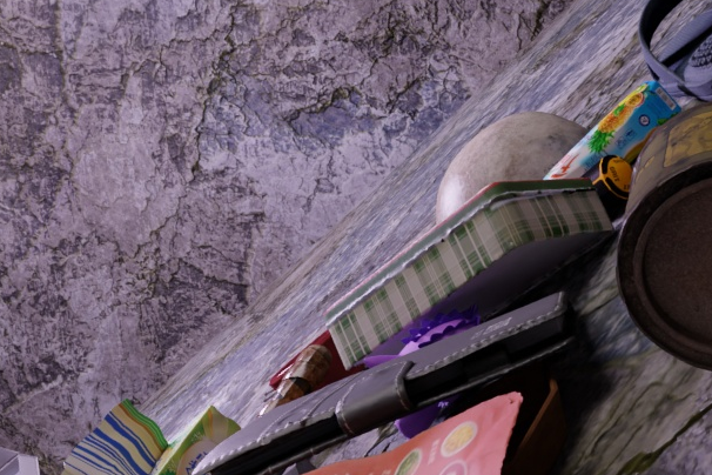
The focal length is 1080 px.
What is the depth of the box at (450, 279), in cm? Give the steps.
Edge pixels: (341, 361), (594, 184)
Real size across the line of sight ≈ 22.0 cm
Size in the image = √((594 - 341)² + (361 - 184)²) = 309 px
Depth = focal length · real size / size in the image = 1080 · 22.0 / 309 = 76.9 cm
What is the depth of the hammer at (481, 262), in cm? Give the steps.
Edge pixels: (340, 357), (629, 160)
Real size across the line of sight ≈ 28.3 cm
Size in the image = √((629 - 340)² + (357 - 160)²) = 350 px
Depth = focal length · real size / size in the image = 1080 · 28.3 / 350 = 87.3 cm
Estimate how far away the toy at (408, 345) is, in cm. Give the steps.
Edge pixels: (472, 309), (405, 438)
Real size across the line of sight ≈ 9.6 cm
Size in the image = √((472 - 405)² + (438 - 309)²) = 145 px
Depth = focal length · real size / size in the image = 1080 · 9.6 / 145 = 71.5 cm
